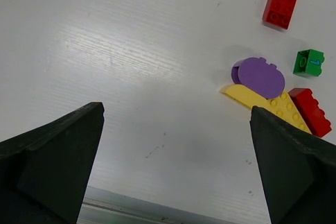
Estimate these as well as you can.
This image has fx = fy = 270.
Q1. Tell me if the small green brick at (308, 62) would slide into a 0.02m opening without touching the sides. Answer in JSON.
A1. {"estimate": false}

Q2. Tell me if the red brick at (311, 112) would slide into a 0.01m opening without touching the sides. Answer in JSON.
A2. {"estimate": false}

Q3. What's the real length of the red brick at (311, 112), longest dimension, in m? Answer in JSON.
A3. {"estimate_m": 0.068}

